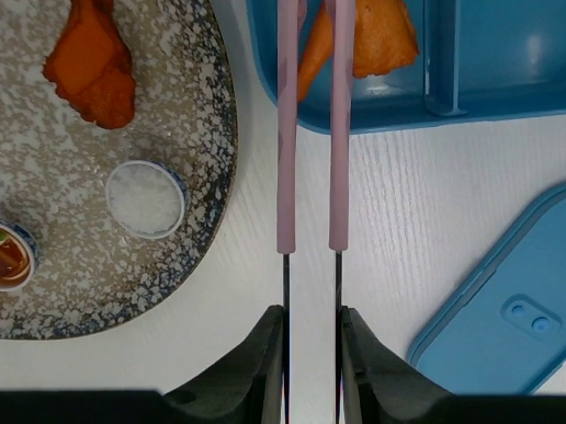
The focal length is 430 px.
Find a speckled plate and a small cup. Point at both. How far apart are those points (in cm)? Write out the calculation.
Speckled plate: pixel (41, 163), depth ≈ 23.5 cm
Small cup: pixel (178, 185), depth ≈ 21.8 cm
Gap in the image plane ≈ 8.4 cm
Depth gap = 23.5 − 21.8 = 1.7 cm
Distance = √(gap in the image plane² + depth gap²) = √(8.4² + 1.7²) = 8.6 cm
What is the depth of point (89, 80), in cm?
19.3
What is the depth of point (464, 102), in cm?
22.4
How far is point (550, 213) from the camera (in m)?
0.26
